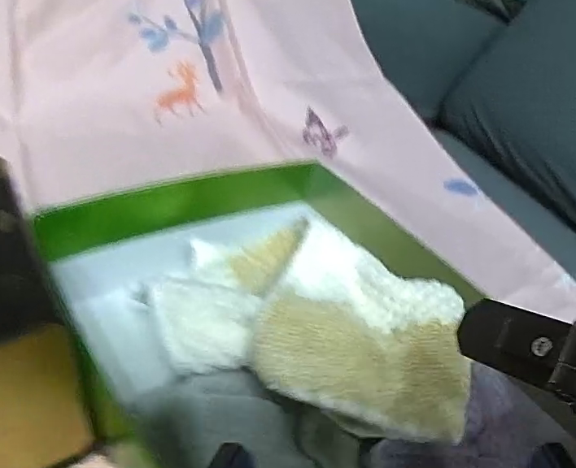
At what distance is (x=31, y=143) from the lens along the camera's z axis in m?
0.434

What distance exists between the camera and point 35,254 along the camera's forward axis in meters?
0.195

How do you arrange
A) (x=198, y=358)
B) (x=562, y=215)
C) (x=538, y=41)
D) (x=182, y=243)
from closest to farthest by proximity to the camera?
(x=198, y=358) < (x=182, y=243) < (x=562, y=215) < (x=538, y=41)

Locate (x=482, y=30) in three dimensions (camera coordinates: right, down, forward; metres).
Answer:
(0.343, -0.399, 0.844)

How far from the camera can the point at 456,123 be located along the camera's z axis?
2.534 ft

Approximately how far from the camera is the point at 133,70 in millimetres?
517

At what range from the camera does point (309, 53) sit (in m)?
0.585

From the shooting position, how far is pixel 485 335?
5.00 inches

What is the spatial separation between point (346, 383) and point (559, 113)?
2.071 feet

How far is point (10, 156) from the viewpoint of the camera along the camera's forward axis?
0.413m

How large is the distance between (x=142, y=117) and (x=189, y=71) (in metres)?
0.078

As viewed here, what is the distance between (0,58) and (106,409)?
446 millimetres

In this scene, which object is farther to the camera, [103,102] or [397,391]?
[103,102]

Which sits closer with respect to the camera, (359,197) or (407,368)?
(407,368)

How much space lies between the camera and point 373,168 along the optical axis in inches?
21.05

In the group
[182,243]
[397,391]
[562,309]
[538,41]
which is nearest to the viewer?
[397,391]

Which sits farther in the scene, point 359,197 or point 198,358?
point 359,197

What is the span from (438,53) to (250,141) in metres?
0.460

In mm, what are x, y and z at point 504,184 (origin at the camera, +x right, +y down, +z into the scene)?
(311, -81, 686)

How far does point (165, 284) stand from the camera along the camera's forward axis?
22.2cm

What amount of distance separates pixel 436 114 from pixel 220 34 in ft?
1.451

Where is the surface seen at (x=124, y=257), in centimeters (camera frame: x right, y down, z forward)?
(-10.0, 1.2, 29.4)

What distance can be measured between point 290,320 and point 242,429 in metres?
0.049
